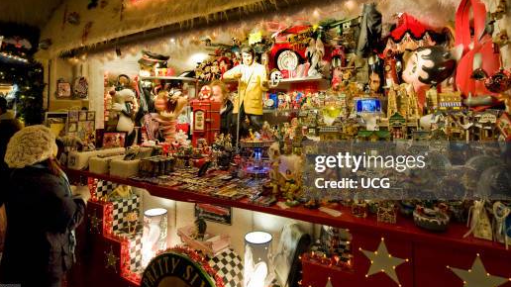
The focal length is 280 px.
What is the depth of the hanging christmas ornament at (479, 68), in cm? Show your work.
Edge pixels: (475, 53), (483, 80)
Real size ~ 13.7 cm
Size in pixels = sqrt((483 - 475)**2 + (80 - 53)**2) = 28 px
Depth = focal length * real size / size in pixels = 280 * 13.7 / 28 = 137.0 cm
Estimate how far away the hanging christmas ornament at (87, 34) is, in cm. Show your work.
Edge pixels: (89, 21), (81, 44)
Real size ~ 27.0 cm
Size in pixels = sqrt((89 - 81)**2 + (44 - 21)**2) = 24 px
Depth = focal length * real size / size in pixels = 280 * 27.0 / 24 = 315.0 cm
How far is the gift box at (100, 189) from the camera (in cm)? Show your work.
Edge pixels: (88, 185), (117, 185)
Real size ~ 25.6 cm
Size in pixels = 117 - 88 = 29 px
Depth = focal length * real size / size in pixels = 280 * 25.6 / 29 = 247.2 cm
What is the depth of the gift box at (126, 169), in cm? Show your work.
Edge pixels: (109, 168), (138, 169)
Real size ~ 22.6 cm
Size in pixels = sqrt((138 - 109)**2 + (169 - 168)**2) = 29 px
Depth = focal length * real size / size in pixels = 280 * 22.6 / 29 = 218.2 cm
